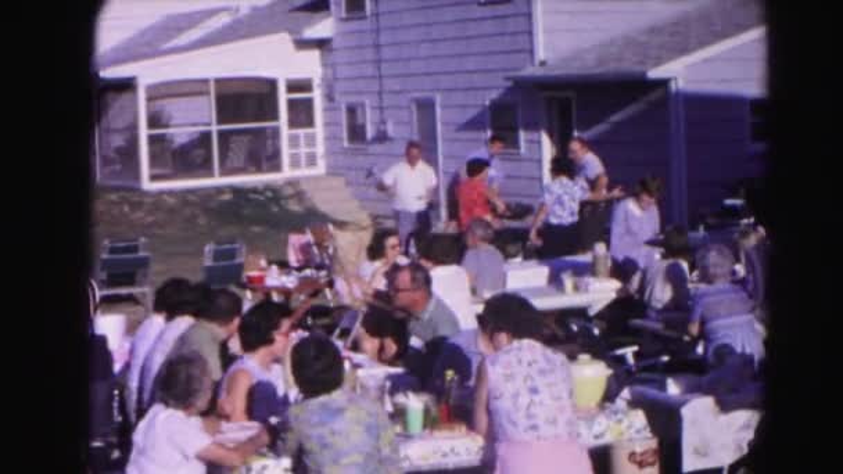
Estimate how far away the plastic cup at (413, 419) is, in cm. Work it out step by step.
Endpoints: (414, 400), (412, 434)
Real size: about 14.5 cm
Apparent size = sqrt((414 - 412)^2 + (434 - 400)^2) = 34 px
Focal length: about 1530 px
Distance from the camera = focal length * real size / apparent size = 1530 * 14.5 / 34 = 652.5 cm
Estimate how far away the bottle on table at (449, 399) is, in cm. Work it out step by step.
Endpoints: (451, 368), (445, 423)
Real size: about 24.7 cm
Apparent size = sqrt((451 - 445)^2 + (423 - 368)^2) = 55 px
Distance from the camera = focal length * real size / apparent size = 1530 * 24.7 / 55 = 687.1 cm
